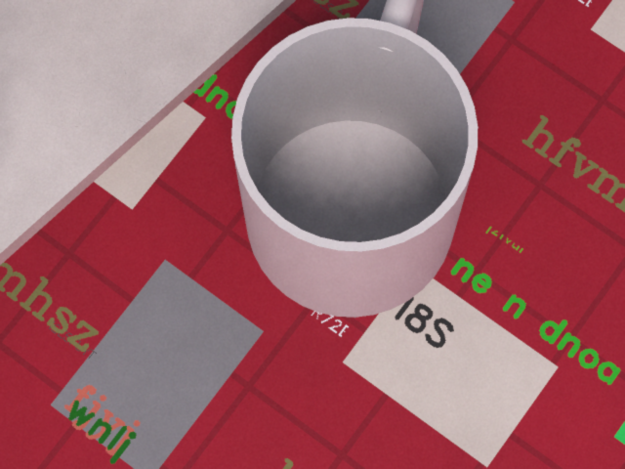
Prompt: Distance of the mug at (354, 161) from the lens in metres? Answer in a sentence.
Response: From the lens, the mug at (354, 161) is about 0.599 metres away.

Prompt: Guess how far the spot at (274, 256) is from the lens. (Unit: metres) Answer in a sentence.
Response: The range from the camera to the spot at (274, 256) is 0.543 metres.

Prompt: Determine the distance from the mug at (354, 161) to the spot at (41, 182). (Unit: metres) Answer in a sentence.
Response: The mug at (354, 161) and the spot at (41, 182) sit about 0.117 metres from each other.

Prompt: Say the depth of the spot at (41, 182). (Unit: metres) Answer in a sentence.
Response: From where the picture was taken, the spot at (41, 182) is about 0.591 metres away.

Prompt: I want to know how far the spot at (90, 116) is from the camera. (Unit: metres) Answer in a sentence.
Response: The spot at (90, 116) has a depth from the camera of 0.598 metres.

